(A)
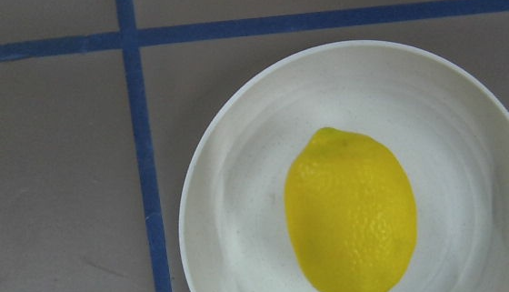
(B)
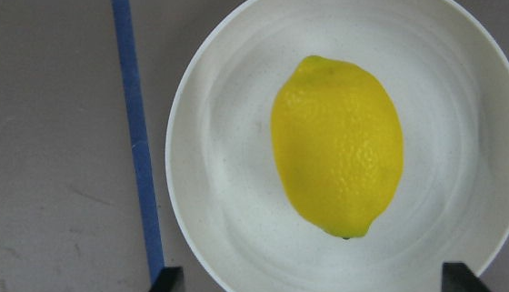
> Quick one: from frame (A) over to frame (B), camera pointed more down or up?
down
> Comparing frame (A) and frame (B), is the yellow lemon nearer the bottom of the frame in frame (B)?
no
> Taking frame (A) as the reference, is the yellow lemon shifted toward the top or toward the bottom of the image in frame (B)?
toward the top
